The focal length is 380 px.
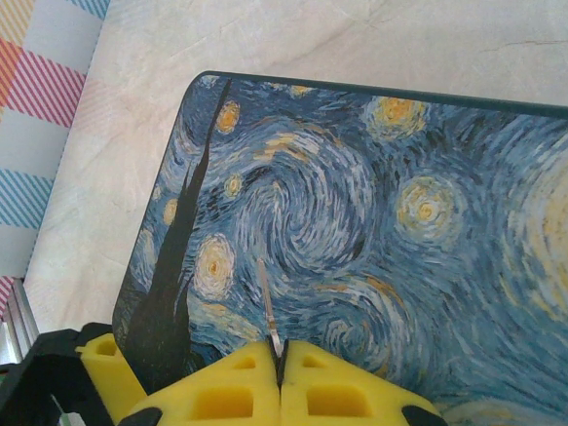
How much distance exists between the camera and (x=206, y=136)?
0.151 meters

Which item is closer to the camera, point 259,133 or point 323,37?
point 259,133

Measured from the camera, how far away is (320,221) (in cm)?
10.4

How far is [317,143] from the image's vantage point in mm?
110

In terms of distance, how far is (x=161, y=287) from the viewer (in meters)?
0.155

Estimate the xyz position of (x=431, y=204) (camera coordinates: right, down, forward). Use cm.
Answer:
(3.2, -0.2, 8.4)

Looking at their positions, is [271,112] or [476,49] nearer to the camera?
[271,112]

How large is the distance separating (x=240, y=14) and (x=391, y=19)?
141 millimetres

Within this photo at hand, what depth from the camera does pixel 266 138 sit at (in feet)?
0.414

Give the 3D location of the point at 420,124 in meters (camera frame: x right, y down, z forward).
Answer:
(0.031, -0.020, 0.089)

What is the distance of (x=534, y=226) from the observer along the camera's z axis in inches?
2.76

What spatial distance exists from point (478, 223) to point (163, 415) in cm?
6.8

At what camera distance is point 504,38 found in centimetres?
15.5

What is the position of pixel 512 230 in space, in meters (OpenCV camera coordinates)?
(0.043, 0.003, 0.072)

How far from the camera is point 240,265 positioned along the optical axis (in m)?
0.124

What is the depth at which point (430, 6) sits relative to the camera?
0.181 m

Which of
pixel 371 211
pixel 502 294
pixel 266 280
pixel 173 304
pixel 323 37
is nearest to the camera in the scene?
pixel 502 294

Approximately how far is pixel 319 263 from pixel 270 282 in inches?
0.73

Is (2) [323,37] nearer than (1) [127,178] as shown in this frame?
Yes

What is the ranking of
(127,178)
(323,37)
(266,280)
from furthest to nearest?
(127,178), (323,37), (266,280)

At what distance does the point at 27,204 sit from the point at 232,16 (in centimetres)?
49.2

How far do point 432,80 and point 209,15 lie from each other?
22.7 cm

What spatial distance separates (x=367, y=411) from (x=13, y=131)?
660 millimetres
